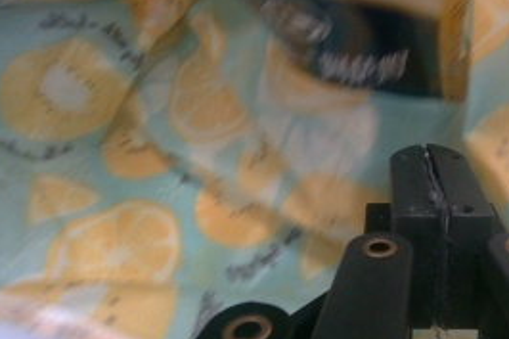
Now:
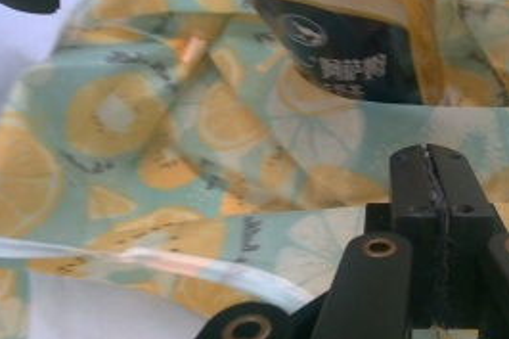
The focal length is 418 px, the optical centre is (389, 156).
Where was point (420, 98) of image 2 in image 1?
[445, 95]
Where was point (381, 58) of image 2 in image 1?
[404, 47]
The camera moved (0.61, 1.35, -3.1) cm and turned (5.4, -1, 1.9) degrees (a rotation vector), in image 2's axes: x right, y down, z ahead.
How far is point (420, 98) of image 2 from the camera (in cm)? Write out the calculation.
Same point in image 1: (445, 95)
Lens distortion: small
Corrected for the turn = (445, 95) rotated by (-5.4, 1, -1.9) degrees = (450, 133)
Parallax in y = 133 − 98 = 35 px
Pixels from centre = 133 − 156 = -23 px
Depth = (focal length × move down − pixels from centre × move ahead) / parallax = (418 × 1.35 − (-23) × (-3.1)) / 35 = (564.3 − 71.3) / 35 = 493 / 35 = 14.1 cm
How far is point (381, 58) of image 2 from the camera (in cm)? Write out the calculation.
Same point in image 1: (404, 47)
Lens distortion: small
Corrected for the turn = (404, 47) rotated by (-5.4, 1, -1.9) degrees = (408, 88)
Parallax in y = 88 − 58 = 30 px
Pixels from centre = 88 − 156 = -68 px
Depth = (focal length × move down − pixels from centre × move ahead) / parallax = (418 × 1.35 − (-68) × (-3.1)) / 30 = (564.3 − 210.8) / 30 = 353.5 / 30 = 11.8 cm
